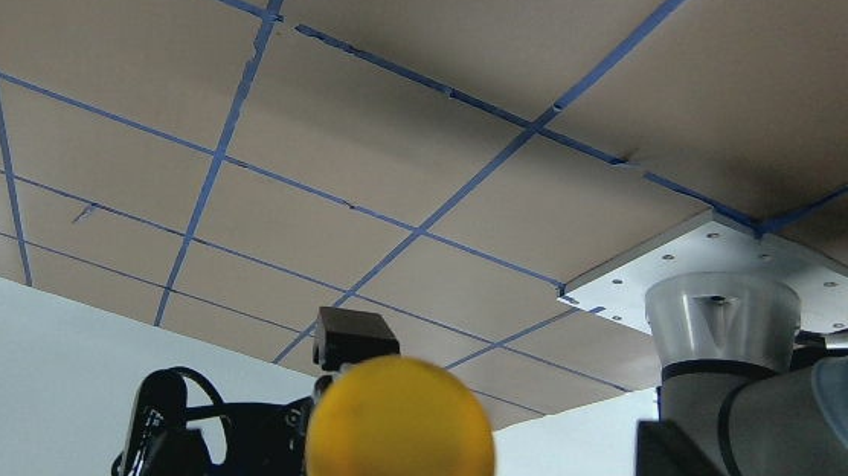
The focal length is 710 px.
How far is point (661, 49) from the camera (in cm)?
50.1
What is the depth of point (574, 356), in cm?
103.5
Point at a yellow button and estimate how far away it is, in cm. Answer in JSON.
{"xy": [398, 440], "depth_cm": 14.2}
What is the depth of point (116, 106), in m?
0.719
